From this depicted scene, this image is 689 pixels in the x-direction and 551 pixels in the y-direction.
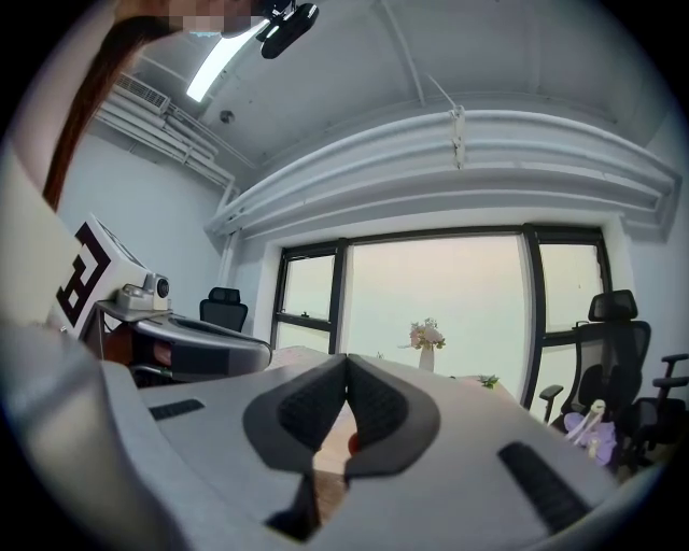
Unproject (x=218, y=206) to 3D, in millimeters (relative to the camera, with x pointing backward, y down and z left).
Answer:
(-2088, -1121, 2096)

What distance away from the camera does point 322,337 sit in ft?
5.363

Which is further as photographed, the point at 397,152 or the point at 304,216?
the point at 304,216

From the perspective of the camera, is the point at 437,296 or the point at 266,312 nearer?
the point at 437,296

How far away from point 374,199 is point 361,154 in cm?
45.3

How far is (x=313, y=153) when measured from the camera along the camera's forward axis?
36.70 inches

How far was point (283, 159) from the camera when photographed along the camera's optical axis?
209.1cm

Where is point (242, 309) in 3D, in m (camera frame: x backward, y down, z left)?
(-1.590, 0.374, 1.161)

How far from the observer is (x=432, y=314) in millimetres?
1228

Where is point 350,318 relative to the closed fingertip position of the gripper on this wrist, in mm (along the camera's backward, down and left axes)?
(-1474, 369, -30)

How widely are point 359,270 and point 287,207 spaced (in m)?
0.941

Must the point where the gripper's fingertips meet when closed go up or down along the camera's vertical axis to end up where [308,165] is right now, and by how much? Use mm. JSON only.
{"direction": "up", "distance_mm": 809}

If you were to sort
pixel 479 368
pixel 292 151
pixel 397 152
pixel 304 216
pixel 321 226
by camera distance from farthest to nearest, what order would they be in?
1. pixel 292 151
2. pixel 304 216
3. pixel 321 226
4. pixel 479 368
5. pixel 397 152

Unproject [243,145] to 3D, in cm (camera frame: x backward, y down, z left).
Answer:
(-189.6, -205.4, 164.8)

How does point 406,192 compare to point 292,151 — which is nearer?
point 406,192

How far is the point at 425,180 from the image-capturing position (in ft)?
3.447

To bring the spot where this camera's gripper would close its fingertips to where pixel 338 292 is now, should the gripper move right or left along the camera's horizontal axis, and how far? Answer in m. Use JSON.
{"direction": "left", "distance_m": 0.086}

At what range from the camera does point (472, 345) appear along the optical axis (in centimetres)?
102.2

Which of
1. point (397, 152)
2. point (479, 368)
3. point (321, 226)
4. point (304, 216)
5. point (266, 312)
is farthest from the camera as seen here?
point (266, 312)

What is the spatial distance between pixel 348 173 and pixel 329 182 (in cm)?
16.1

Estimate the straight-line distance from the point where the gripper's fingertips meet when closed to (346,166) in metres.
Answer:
1.245

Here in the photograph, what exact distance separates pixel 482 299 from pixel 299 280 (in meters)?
1.892

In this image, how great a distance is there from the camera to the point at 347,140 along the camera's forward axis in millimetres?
811

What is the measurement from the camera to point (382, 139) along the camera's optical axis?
74.1 cm

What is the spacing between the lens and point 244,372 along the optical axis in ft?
0.329

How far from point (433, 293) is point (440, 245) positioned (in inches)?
16.60

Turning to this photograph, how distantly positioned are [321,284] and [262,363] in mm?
1696
